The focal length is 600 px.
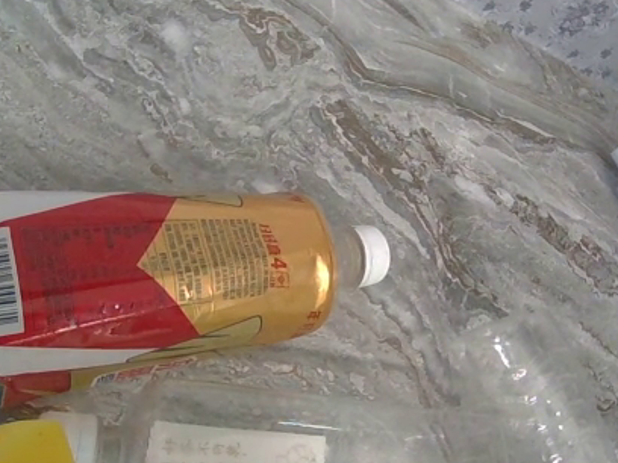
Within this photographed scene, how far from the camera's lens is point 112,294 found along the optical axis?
7.61 inches

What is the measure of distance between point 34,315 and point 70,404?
7.0cm

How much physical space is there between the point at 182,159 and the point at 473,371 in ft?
0.658

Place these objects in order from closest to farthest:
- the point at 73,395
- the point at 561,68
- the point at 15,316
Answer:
the point at 15,316, the point at 73,395, the point at 561,68

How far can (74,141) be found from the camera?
282 millimetres

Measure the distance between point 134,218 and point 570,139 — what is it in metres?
0.420

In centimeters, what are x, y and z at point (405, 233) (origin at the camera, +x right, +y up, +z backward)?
(5.9, -0.1, -35.9)

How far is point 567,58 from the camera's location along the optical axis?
591 millimetres

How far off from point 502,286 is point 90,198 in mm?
270

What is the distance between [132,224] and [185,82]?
144 mm

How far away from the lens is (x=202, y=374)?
0.264 metres

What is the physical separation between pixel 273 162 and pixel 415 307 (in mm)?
115

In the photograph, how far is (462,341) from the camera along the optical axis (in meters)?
0.345

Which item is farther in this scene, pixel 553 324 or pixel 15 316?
pixel 553 324

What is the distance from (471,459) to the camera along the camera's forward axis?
1.023 feet

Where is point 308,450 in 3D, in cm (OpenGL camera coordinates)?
(0.0, -10.0, -27.1)

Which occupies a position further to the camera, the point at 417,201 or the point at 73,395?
the point at 417,201

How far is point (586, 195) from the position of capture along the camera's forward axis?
0.478 metres

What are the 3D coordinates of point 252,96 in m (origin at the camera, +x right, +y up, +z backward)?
(-0.032, 0.078, -0.346)

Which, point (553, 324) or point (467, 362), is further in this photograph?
point (553, 324)

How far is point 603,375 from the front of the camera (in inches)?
15.48

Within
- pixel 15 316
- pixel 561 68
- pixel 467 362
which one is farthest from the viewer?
pixel 561 68

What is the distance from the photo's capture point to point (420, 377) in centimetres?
31.9
